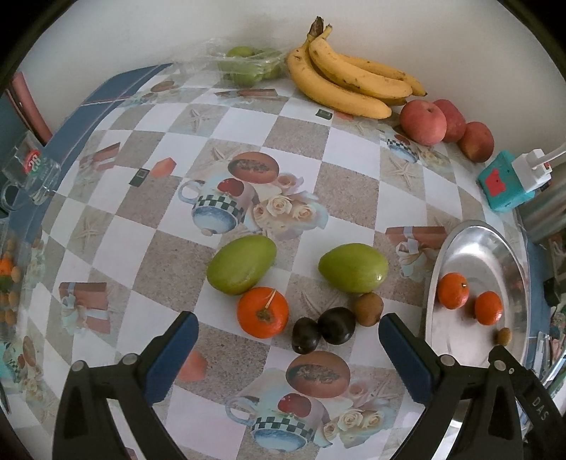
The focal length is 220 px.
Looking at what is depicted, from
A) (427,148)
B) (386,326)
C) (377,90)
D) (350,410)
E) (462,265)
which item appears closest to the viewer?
(386,326)

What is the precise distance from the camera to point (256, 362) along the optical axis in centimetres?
14.8

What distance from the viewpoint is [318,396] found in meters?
0.141

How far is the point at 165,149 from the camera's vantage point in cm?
20.7

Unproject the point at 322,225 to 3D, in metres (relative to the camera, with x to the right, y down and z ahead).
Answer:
(0.031, -0.021, 0.189)

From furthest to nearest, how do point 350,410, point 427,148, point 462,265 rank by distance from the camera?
point 427,148 → point 462,265 → point 350,410

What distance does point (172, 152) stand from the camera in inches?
8.10

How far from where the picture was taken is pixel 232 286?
140 mm

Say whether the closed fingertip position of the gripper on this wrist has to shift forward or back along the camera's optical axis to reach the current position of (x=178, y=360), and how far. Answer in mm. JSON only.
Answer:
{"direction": "back", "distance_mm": 52}

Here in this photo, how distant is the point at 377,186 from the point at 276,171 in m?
0.107

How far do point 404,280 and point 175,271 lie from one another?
20.4cm

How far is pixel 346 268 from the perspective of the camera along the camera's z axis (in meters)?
0.149

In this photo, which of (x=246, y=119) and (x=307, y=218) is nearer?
(x=307, y=218)

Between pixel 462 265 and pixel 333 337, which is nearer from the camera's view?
pixel 333 337

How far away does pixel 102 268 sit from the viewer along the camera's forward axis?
157 mm

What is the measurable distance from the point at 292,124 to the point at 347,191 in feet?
0.357

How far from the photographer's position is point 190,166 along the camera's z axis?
20.1 cm

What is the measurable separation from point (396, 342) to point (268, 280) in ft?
0.359

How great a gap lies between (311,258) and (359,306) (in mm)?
56

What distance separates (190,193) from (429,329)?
24.2 cm

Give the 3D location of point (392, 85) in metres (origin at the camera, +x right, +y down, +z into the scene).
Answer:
(0.141, -0.219, 0.203)

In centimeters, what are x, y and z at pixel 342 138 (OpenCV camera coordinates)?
(6.5, -13.1, 22.7)

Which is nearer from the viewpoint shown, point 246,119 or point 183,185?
point 183,185

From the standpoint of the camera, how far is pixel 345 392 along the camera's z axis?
0.472ft

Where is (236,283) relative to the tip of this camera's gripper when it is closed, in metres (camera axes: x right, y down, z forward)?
(-0.033, -0.012, 0.010)

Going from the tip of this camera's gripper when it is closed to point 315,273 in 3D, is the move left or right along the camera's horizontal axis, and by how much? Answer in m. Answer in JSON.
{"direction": "right", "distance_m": 0.023}

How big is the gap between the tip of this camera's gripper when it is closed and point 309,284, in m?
0.046
